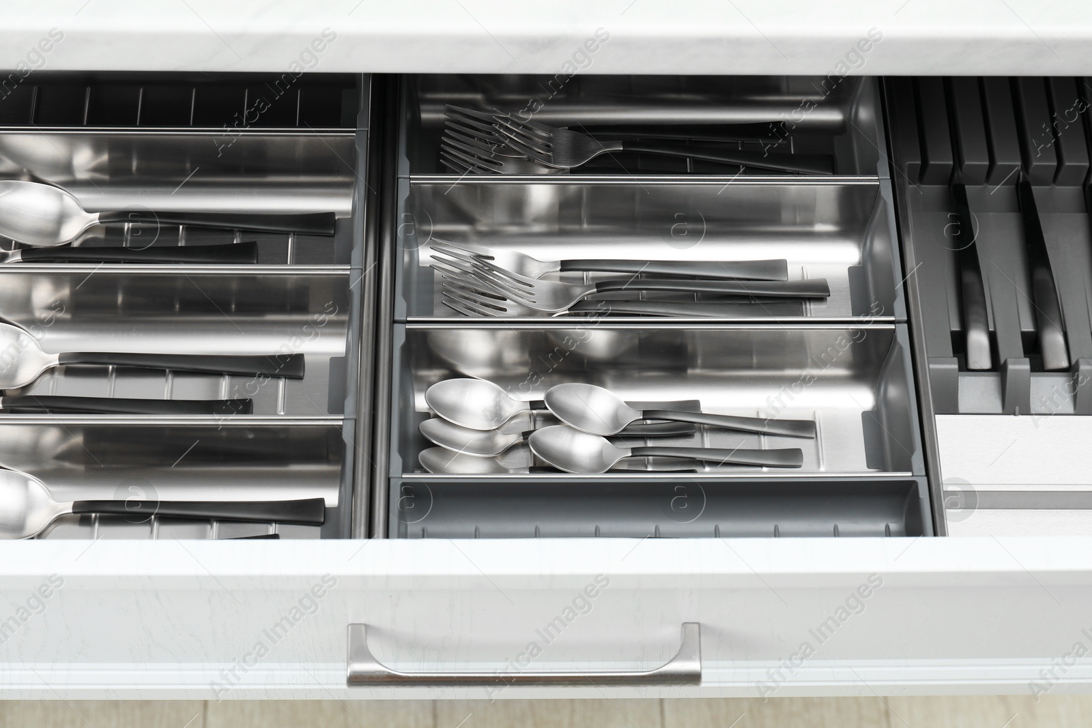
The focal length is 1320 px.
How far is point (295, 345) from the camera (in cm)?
69.2
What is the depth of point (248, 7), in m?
0.549
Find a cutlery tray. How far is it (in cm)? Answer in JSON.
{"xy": [669, 351], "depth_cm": 66.9}
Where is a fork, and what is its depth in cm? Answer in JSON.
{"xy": [572, 290], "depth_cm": 69.4}
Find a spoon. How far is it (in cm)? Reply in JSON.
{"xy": [514, 463], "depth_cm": 66.1}
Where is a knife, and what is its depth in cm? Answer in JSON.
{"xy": [1043, 284], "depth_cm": 66.9}
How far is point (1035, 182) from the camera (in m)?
0.695
